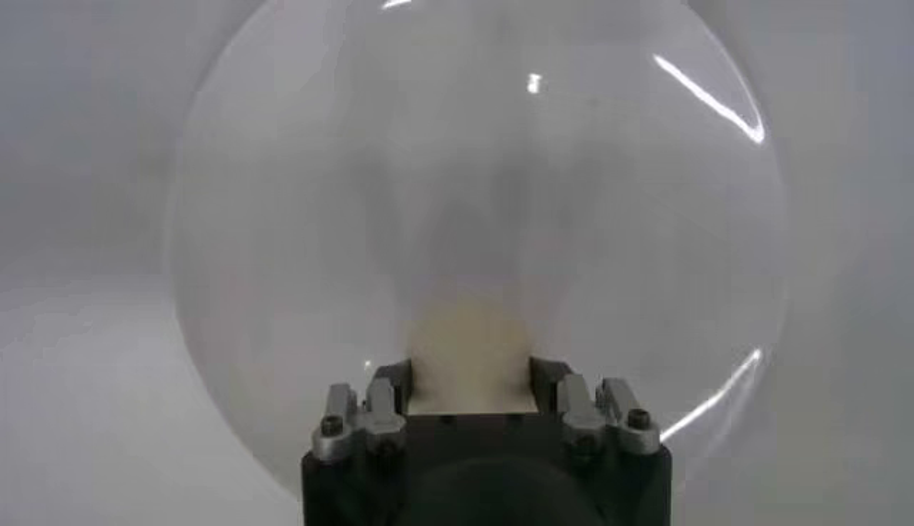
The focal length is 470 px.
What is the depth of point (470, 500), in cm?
11.9
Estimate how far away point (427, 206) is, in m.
0.253
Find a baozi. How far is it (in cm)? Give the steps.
Position in the image: (471, 340)
Endpoints: (409, 357), (530, 354)
Span in the image = sqrt((530 - 409)^2 + (357 - 354)^2) = 121 px
True span ≈ 6.1 cm
Depth = focal length * true span / span in the image = 470 * 6.1 / 121 = 23.7 cm
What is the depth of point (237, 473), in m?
0.250
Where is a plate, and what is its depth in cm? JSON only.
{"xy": [471, 172], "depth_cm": 25.5}
